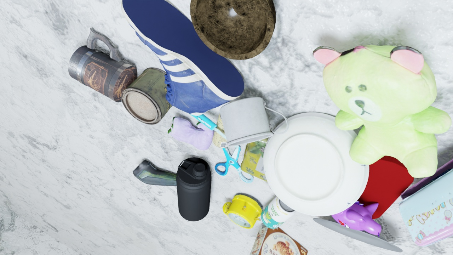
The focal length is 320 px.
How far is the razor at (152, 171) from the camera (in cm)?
89.4
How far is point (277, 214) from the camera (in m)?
0.735
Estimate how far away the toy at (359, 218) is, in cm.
58.5
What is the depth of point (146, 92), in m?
0.612
